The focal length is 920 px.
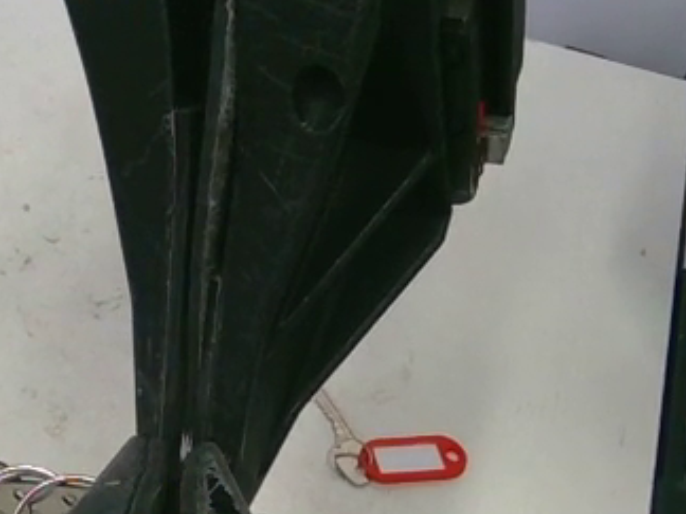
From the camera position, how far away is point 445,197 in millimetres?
179

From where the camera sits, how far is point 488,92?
0.179 metres

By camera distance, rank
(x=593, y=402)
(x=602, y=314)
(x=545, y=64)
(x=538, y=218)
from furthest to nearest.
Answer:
1. (x=545, y=64)
2. (x=538, y=218)
3. (x=602, y=314)
4. (x=593, y=402)

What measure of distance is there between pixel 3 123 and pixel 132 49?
42.6cm

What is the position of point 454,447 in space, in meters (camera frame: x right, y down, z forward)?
(0.049, 0.085, 0.414)

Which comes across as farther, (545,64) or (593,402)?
(545,64)

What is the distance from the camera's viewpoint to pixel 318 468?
39.5 cm

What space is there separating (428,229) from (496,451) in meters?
0.262

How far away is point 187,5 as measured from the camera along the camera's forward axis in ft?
0.454

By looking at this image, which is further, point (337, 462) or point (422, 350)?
point (422, 350)

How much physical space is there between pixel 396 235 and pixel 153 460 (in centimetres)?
6.8

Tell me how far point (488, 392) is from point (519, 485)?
5.2 centimetres

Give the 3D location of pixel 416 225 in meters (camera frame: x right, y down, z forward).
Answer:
(0.013, -0.006, 0.178)

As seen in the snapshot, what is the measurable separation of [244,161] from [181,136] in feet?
0.038

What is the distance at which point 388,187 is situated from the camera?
170mm

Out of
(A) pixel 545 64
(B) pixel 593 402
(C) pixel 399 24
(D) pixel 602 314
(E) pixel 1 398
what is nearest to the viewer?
(C) pixel 399 24

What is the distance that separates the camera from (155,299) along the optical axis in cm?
15.3

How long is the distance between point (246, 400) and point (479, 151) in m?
0.069

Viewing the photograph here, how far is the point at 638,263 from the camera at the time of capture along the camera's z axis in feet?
1.735

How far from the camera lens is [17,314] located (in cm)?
42.9

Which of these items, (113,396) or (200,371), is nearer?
(200,371)

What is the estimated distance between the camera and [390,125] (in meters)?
0.167

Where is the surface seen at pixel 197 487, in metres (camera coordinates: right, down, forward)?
(-0.019, 0.030, 0.116)
